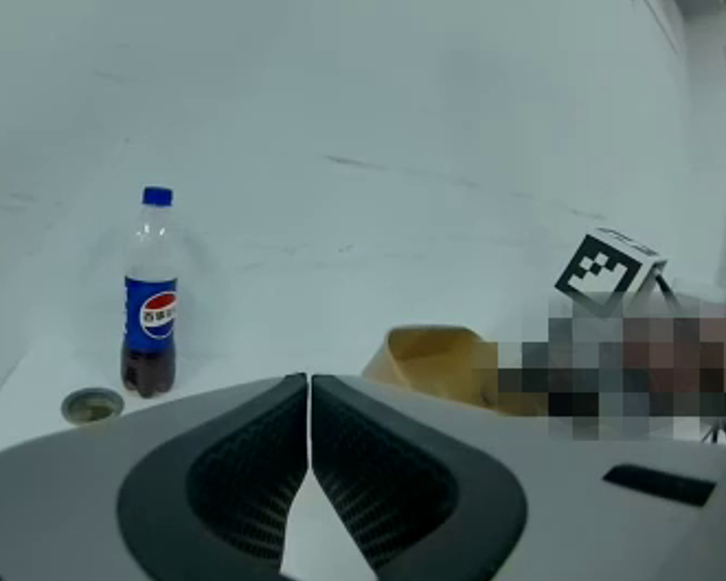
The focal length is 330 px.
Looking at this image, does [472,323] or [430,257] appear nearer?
[430,257]

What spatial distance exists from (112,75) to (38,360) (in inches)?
14.97

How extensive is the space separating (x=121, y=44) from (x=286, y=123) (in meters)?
0.24

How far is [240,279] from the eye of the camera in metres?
0.45

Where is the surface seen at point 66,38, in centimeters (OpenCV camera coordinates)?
(-35.0, -29.1, 22.4)

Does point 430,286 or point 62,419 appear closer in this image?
point 62,419

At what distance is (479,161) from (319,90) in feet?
1.20

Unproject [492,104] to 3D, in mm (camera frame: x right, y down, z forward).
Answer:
(282, -373, 608)

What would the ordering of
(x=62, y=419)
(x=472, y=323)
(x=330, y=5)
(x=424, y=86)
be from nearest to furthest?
(x=62, y=419) → (x=330, y=5) → (x=424, y=86) → (x=472, y=323)

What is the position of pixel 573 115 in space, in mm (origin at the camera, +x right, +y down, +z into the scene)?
(617, -464, 796)

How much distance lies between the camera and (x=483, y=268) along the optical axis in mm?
720

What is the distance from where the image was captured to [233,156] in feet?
1.27

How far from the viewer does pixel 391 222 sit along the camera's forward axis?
553 millimetres

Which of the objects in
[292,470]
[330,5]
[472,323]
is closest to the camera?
[292,470]

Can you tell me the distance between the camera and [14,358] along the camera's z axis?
11.89 inches

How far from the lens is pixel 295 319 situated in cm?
51.1

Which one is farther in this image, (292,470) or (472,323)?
(472,323)

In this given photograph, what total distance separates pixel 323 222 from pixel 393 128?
0.652 feet

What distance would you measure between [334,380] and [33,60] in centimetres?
48.7

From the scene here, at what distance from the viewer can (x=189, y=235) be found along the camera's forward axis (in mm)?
390

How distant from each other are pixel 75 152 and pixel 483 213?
2.345ft

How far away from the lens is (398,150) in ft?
1.70

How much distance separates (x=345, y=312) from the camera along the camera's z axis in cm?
55.7
